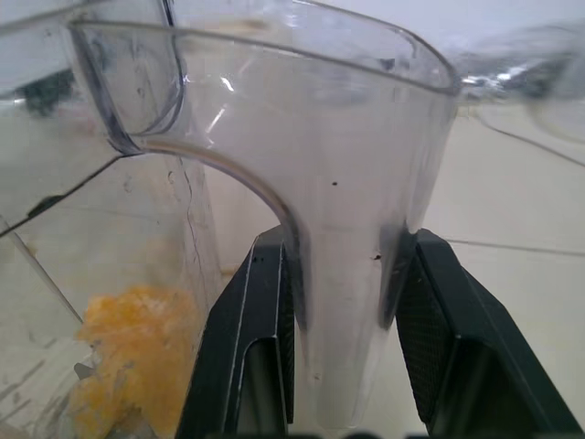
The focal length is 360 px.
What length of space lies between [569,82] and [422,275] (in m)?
0.432

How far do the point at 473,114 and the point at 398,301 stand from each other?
393mm

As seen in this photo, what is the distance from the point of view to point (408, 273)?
75 millimetres

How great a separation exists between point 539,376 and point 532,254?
208mm

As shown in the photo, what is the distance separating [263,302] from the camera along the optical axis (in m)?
0.064

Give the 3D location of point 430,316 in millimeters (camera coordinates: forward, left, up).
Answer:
(64, -25, -17)

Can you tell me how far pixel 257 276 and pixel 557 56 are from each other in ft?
1.605

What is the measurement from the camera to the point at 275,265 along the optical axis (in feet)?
0.231

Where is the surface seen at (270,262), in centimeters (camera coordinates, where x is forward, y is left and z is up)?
(7.1, 0.4, -0.8)

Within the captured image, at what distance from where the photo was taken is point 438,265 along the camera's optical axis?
0.070m

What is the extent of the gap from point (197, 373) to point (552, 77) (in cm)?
49.2

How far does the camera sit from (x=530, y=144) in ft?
1.139

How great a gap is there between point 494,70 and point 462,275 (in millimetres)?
441

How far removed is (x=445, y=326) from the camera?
6.0cm

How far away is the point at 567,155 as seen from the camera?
0.323 m

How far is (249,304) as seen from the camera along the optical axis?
6.4cm

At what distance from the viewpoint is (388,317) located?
8.7 cm

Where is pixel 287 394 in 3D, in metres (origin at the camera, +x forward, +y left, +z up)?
(0.068, 0.000, -0.033)
